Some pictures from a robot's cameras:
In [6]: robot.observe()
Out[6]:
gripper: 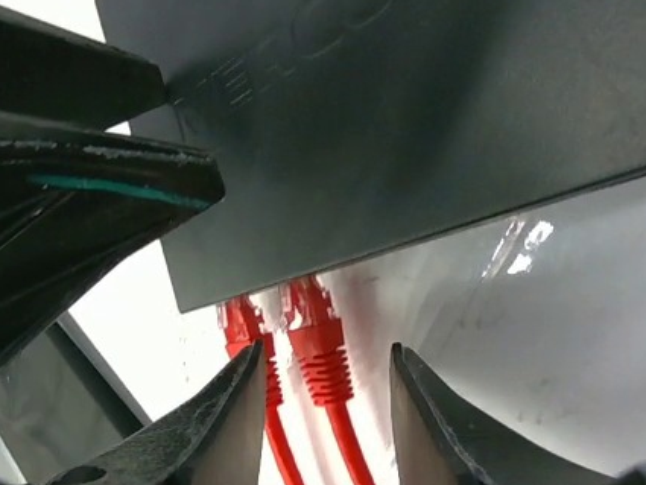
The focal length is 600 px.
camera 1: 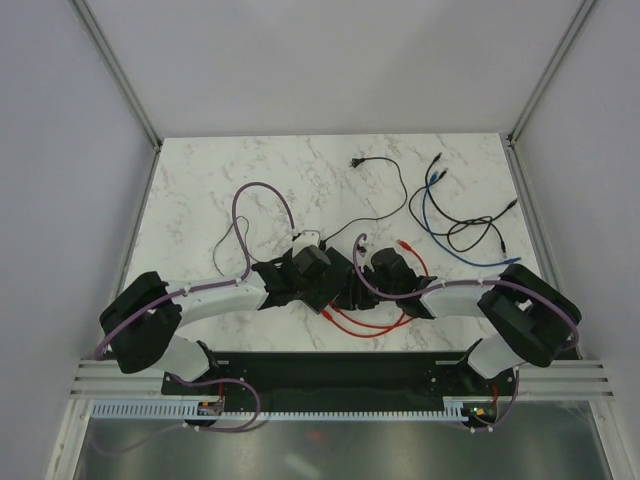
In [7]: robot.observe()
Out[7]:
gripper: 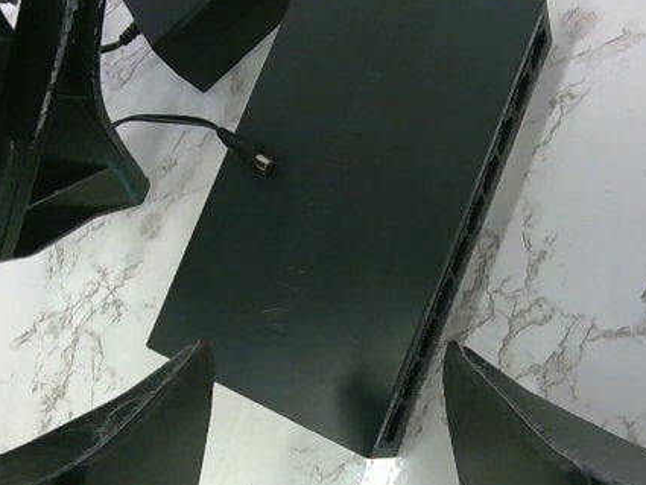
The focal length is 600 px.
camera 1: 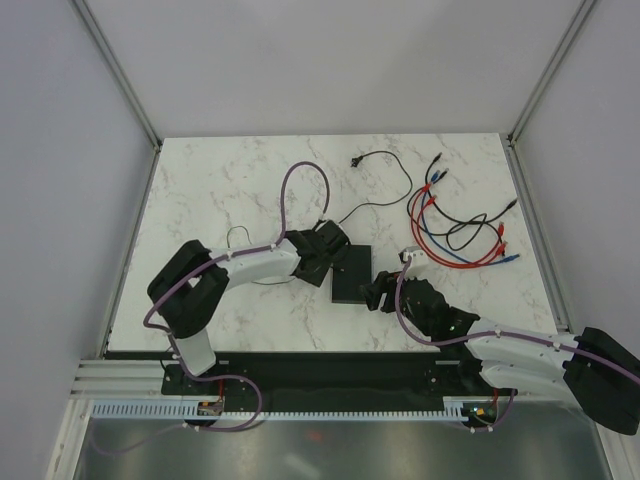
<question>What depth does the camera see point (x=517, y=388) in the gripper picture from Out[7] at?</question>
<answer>Roughly 11.1 centimetres</answer>
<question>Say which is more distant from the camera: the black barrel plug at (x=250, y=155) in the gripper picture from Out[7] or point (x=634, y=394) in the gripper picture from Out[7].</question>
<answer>The black barrel plug at (x=250, y=155) in the gripper picture from Out[7]</answer>
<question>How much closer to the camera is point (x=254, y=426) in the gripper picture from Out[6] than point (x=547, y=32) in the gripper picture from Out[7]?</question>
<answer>8.5 centimetres</answer>
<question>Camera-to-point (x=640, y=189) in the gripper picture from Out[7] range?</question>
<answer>Roughly 18.8 centimetres</answer>
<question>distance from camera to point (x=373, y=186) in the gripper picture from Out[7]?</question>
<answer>Roughly 20.2 centimetres</answer>
